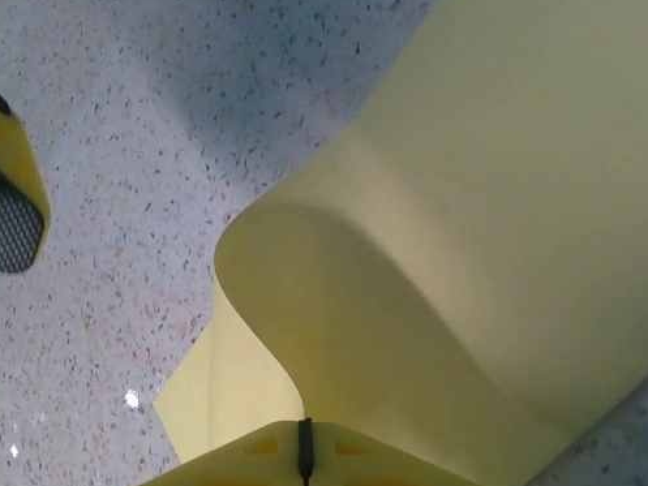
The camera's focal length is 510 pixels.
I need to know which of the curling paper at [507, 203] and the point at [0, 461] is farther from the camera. the point at [0, 461]
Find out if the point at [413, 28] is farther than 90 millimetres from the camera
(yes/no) yes
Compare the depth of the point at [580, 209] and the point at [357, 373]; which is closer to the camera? the point at [580, 209]
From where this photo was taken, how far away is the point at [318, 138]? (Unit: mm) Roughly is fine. about 152 millimetres
